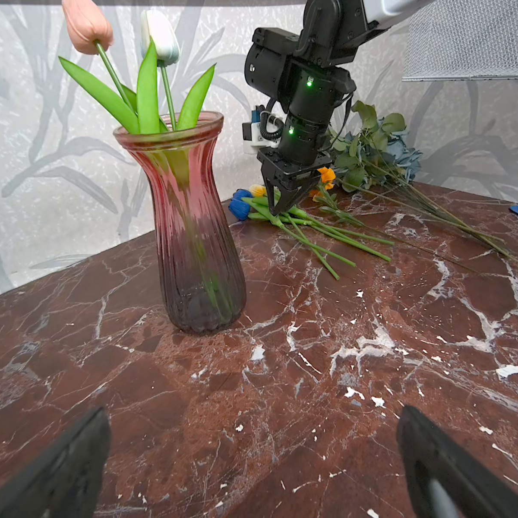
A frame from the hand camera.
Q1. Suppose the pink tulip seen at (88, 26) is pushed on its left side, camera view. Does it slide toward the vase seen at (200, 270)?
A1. yes

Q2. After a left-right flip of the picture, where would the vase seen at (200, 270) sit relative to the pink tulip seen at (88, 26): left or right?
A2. left

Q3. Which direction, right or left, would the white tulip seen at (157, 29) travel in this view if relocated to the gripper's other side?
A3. right

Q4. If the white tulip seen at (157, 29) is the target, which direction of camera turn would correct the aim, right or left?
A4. left

